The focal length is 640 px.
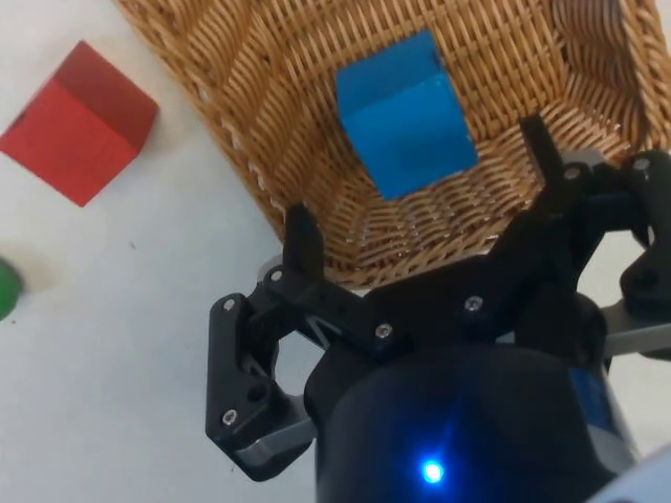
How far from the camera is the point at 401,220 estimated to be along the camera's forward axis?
35.3cm

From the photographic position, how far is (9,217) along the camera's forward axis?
1.276 ft

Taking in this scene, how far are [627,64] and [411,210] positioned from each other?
0.127 meters

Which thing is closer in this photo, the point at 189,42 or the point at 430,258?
the point at 189,42

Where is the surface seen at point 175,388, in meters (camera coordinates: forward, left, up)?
(0.493, 0.125, -0.097)

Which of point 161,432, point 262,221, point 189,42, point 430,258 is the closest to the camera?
point 189,42

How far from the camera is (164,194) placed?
14.99 inches

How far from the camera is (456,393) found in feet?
0.365

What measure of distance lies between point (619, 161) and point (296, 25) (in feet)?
0.549

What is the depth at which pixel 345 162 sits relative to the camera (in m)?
0.354

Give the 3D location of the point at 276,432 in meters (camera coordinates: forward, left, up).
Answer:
(0.153, 0.015, -0.041)

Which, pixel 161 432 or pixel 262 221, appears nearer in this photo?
pixel 262 221

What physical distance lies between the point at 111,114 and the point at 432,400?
0.248 meters

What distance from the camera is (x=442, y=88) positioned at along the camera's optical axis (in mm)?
272

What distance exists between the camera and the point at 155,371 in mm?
480

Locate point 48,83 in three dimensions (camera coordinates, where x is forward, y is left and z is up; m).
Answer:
(0.285, 0.128, 0.079)

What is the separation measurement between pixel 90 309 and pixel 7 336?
0.068 m

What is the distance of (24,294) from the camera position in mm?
428

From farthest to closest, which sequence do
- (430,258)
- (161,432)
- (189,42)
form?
(161,432), (430,258), (189,42)

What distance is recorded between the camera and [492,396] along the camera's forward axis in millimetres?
109

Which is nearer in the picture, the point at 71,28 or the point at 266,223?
the point at 71,28

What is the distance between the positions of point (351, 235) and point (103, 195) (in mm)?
152

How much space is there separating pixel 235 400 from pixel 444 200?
0.223 meters
